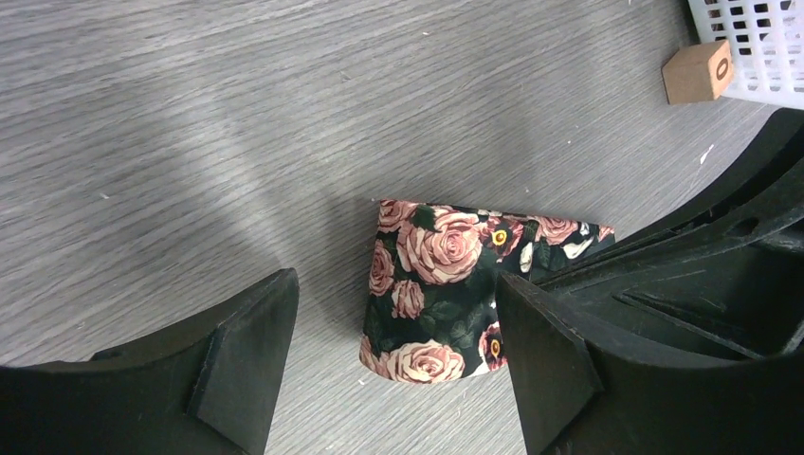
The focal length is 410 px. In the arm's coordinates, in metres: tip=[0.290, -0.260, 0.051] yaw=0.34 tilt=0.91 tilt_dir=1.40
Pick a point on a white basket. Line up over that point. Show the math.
White basket: pixel (760, 24)
Where the gripper would land: (386, 276)
Gap right in the image ≈ 0.261 m
Gap up in the image ≈ 0.134 m
Image right, in the arm's axes = (cos(yaw), sin(yaw)) = (cos(0.34), sin(0.34)) = (0.943, 0.333)
Image up, in the arm's axes = (-sin(yaw), cos(yaw)) = (-0.333, 0.943)
Move = gap right · image right + gap up · image up = 0.261 · (0.943, 0.333) + 0.134 · (-0.333, 0.943) = (0.202, 0.213) m
Target = tip + move = (0.290, -0.260) + (0.202, 0.213) = (0.492, -0.047) m
Distance to move = √(0.202² + 0.213²) = 0.294 m
Lined up to begin with (within 0.02 m)? 0.294 ≥ 0.02, so no
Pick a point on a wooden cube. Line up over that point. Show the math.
Wooden cube: pixel (699, 70)
Where the gripper would land: (386, 276)
Gap right in the image ≈ 0.243 m
Gap up in the image ≈ 0.109 m
Image right, in the arm's axes = (cos(yaw), sin(yaw)) = (cos(0.34), sin(0.34)) = (0.943, 0.333)
Image up, in the arm's axes = (-sin(yaw), cos(yaw)) = (-0.333, 0.943)
Move = gap right · image right + gap up · image up = 0.243 · (0.943, 0.333) + 0.109 · (-0.333, 0.943) = (0.193, 0.184) m
Target = tip + move = (0.290, -0.260) + (0.193, 0.184) = (0.483, -0.076) m
Distance to move = √(0.193² + 0.184²) = 0.267 m
Lined up to begin with (within 0.02 m)? 0.267 ≥ 0.02, so no
